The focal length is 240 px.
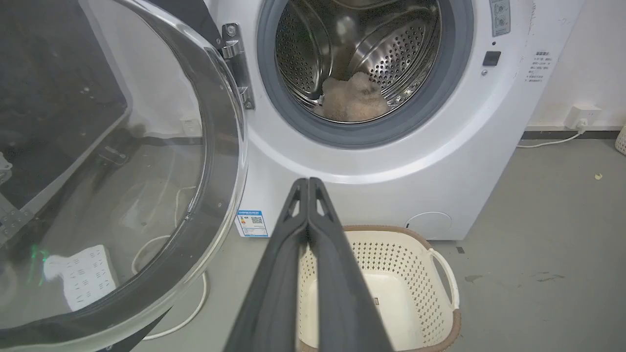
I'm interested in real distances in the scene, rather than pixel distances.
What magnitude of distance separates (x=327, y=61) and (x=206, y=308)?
0.75 meters

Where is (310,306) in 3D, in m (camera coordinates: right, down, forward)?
(-0.003, 0.299, 0.518)

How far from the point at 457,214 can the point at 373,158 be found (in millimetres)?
260

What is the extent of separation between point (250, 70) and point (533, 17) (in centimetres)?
42.4

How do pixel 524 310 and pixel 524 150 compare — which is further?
pixel 524 150

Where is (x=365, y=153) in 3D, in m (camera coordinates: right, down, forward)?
(0.111, -0.034, 0.489)

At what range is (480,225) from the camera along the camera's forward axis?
2.254ft

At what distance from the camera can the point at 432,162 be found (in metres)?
0.47

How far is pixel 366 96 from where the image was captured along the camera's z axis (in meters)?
0.56

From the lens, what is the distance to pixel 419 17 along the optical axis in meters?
0.62

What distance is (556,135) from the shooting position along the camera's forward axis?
967mm

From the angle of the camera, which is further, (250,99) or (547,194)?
(547,194)

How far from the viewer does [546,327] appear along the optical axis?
47.1 centimetres

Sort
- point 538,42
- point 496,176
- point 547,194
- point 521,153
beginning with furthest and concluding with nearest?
1. point 521,153
2. point 547,194
3. point 496,176
4. point 538,42

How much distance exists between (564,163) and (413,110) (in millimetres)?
893

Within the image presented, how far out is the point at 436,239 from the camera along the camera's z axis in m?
0.63

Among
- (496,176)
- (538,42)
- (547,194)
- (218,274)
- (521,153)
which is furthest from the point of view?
(521,153)

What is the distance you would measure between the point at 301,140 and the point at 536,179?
0.89 metres

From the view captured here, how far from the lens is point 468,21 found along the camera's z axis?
33.4 centimetres

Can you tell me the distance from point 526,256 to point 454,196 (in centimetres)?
31.1

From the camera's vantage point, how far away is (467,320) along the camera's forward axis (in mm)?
500

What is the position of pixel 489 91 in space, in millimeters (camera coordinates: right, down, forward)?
(302, -133, 394)
